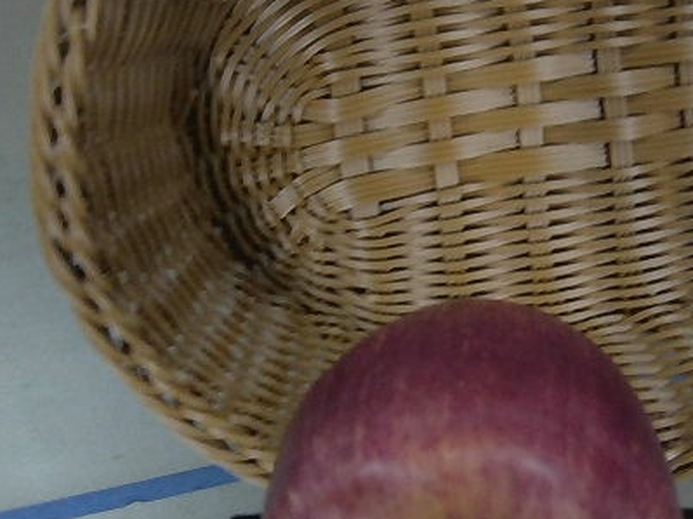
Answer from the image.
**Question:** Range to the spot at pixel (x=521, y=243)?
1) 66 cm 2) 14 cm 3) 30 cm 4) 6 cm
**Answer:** 3)

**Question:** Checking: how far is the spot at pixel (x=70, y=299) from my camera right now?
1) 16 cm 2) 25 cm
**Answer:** 2)

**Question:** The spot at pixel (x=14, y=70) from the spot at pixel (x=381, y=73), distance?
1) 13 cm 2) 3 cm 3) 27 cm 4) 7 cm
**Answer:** 1)

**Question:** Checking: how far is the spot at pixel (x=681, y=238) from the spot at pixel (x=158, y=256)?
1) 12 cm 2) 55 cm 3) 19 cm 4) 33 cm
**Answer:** 3)

